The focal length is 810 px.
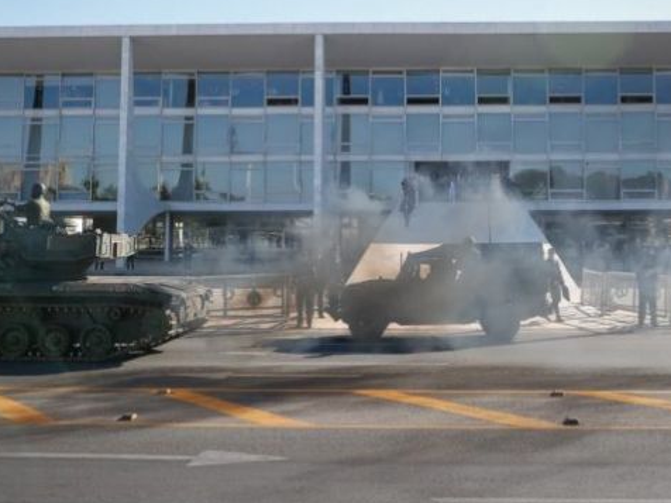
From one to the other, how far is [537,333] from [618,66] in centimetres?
2649

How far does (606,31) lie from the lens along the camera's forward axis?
120 ft

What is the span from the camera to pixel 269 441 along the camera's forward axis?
754 centimetres

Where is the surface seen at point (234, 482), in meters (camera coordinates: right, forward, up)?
(-0.78, 6.17, -1.78)

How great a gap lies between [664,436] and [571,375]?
13.0ft

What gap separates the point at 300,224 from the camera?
4075 centimetres

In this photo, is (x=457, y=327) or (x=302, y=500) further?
(x=457, y=327)

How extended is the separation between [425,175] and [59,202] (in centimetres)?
1805

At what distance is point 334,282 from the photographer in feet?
68.1

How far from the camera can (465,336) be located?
17.4 m

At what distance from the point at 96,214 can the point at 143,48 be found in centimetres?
873

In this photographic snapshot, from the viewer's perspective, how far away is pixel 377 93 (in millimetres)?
41042

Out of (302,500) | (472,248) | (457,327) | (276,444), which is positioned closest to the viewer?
(302,500)

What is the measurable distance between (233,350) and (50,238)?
12.8ft

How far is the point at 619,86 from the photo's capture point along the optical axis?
40756mm

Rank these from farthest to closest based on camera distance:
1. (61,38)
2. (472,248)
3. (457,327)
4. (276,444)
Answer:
1. (61,38)
2. (457,327)
3. (472,248)
4. (276,444)

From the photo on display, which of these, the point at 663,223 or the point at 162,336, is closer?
the point at 162,336

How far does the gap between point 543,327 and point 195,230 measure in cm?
2520

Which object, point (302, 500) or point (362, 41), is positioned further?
point (362, 41)

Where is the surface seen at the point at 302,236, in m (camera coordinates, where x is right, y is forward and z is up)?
(-1.66, 40.24, 0.77)

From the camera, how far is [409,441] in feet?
25.0

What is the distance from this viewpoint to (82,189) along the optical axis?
131 ft

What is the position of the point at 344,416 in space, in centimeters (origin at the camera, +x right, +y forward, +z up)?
(10, 876, -179)
